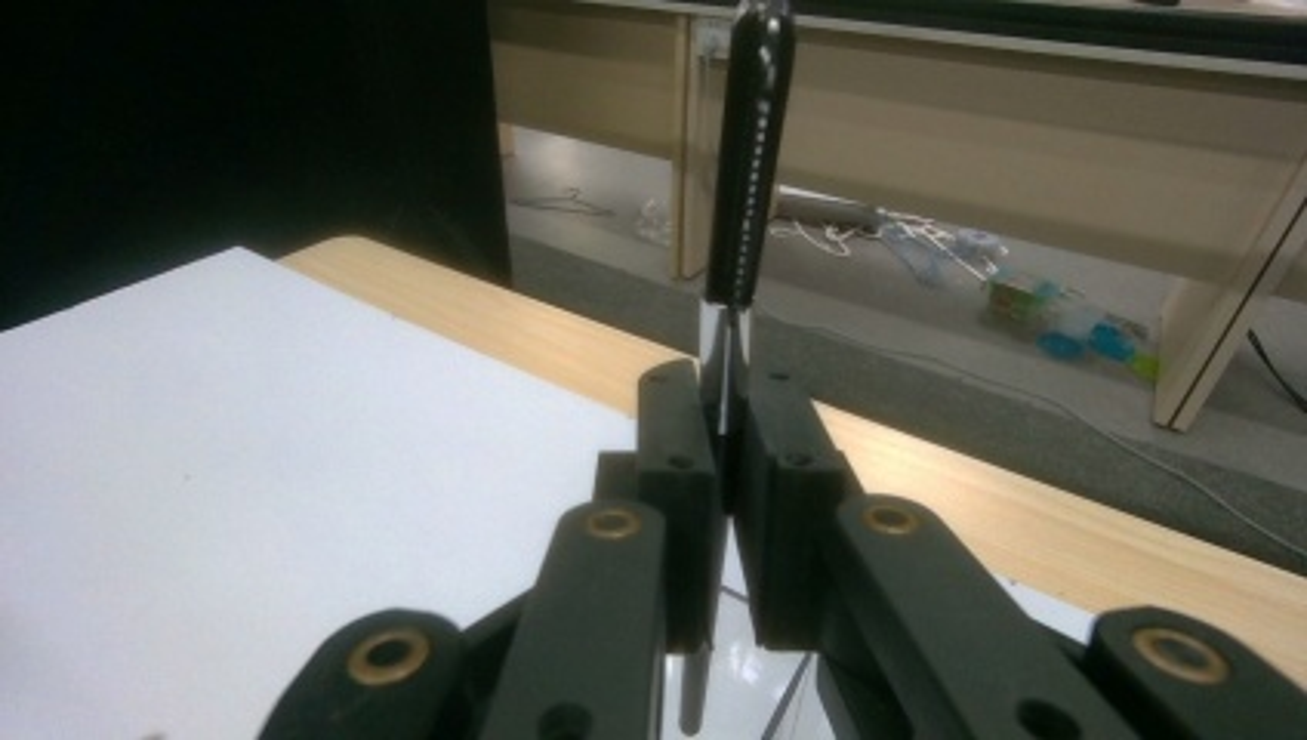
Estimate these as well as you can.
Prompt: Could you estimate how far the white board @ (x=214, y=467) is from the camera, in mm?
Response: ~336 mm

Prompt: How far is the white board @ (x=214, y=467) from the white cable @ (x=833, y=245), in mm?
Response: ~1948 mm

